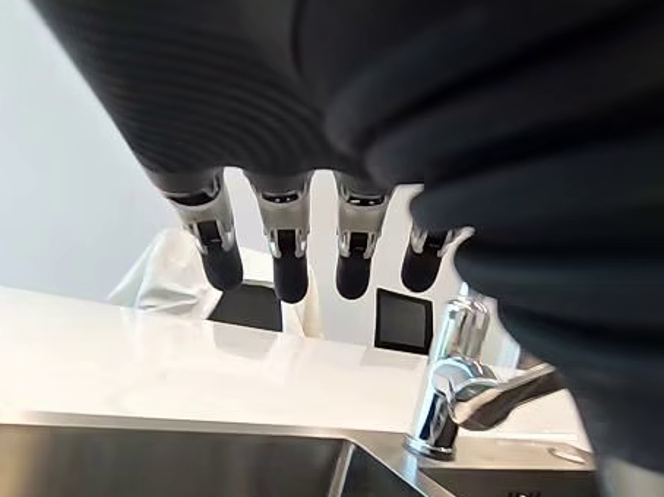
Of the two, the surface at column 223, row 278 and the surface at column 629, row 221, which one is farther back? Return JSON.
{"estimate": "surface at column 223, row 278"}
is the surface at column 582, row 411 closer than 5 centimetres to the camera
Return JSON.
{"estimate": false}
Work out how far the surface at column 195, row 145 is from the camera's viewpoint. (Unit: cm) Return JSON.
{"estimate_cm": 8.8}
Distance from camera to the surface at column 538, row 332: does it exceed 4 centimetres? Return JSON.
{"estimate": true}
distance from camera to the surface at column 445, row 382 in cm? Return JSON.
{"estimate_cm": 39.7}
Distance of the surface at column 419, row 66 relative to the surface at column 582, row 411 in cm? Return JSON.
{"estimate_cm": 5.9}
